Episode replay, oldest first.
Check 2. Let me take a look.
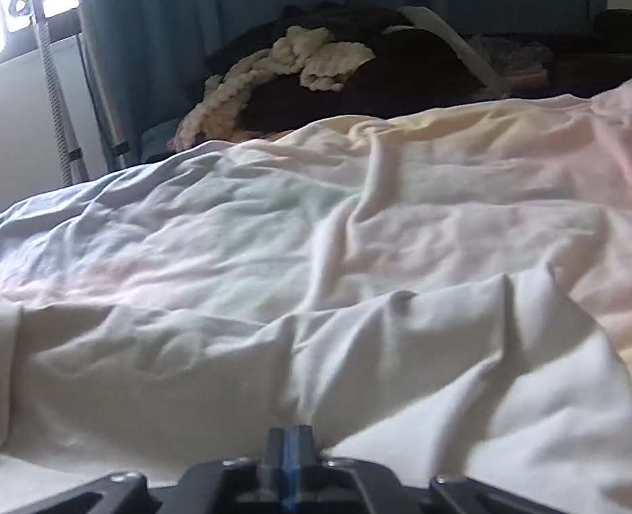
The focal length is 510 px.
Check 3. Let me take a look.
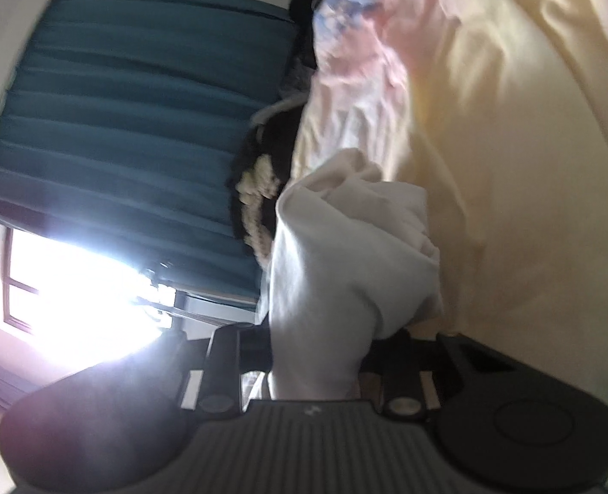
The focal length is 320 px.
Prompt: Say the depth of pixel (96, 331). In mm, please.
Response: 1594 mm.

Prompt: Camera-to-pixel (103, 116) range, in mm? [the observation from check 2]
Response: 1100 mm.

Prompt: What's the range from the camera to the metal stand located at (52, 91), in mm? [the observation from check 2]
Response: 1025 mm.

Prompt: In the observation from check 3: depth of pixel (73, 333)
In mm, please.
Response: 1548 mm.

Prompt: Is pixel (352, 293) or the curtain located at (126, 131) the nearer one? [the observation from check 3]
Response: Pixel (352, 293).

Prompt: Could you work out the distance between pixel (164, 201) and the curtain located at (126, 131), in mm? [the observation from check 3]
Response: 446 mm.

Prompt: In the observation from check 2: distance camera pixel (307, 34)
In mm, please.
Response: 1140 mm.

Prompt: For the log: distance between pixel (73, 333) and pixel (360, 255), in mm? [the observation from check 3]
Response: 2123 mm.

